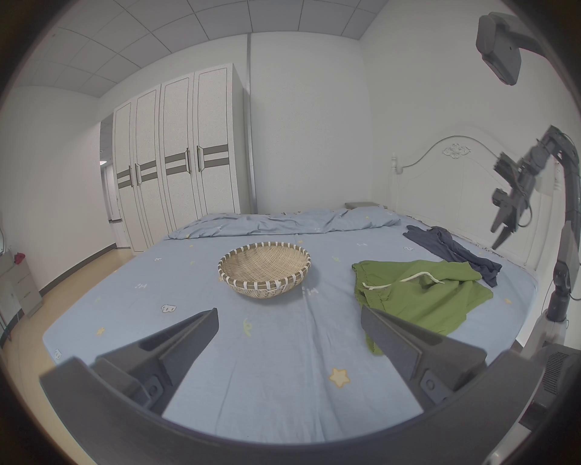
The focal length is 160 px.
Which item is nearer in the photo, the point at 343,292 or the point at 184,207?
the point at 343,292

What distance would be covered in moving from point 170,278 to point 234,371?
45.2cm

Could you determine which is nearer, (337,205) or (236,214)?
(236,214)

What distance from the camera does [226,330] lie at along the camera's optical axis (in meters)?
0.30

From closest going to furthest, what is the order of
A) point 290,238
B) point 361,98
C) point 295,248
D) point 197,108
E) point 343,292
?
point 343,292 < point 295,248 < point 290,238 < point 197,108 < point 361,98

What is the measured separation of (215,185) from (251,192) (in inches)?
22.03

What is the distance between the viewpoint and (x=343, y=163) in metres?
1.83

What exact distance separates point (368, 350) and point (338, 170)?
195.4 centimetres

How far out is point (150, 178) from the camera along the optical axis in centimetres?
121.7

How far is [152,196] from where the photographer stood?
1277mm

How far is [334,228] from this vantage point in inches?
36.43

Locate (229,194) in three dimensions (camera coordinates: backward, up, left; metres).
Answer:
(-1.359, 0.352, 0.556)

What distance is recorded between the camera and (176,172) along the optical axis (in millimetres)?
1237

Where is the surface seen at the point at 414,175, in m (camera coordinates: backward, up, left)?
(-1.073, 0.489, -1.056)

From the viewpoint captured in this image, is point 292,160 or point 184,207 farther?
point 292,160

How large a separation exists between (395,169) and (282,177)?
4.122 feet

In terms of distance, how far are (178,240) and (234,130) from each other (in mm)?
1048

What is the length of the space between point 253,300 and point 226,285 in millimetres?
122

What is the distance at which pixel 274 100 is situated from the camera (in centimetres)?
153.0

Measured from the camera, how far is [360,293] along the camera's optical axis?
362 millimetres

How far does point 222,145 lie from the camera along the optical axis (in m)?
1.21

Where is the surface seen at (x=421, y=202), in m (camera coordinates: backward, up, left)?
(-1.052, 0.255, -1.078)

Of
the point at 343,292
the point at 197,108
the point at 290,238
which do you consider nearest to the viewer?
the point at 343,292
